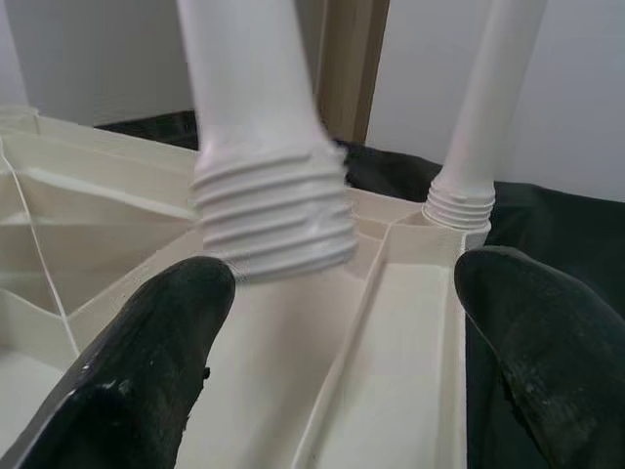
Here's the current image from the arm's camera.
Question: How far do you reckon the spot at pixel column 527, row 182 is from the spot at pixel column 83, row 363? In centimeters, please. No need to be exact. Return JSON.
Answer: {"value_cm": 52}

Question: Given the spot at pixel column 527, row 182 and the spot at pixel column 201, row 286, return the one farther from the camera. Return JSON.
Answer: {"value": "spot at pixel column 527, row 182"}

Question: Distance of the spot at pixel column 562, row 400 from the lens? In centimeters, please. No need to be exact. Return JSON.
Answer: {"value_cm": 6}

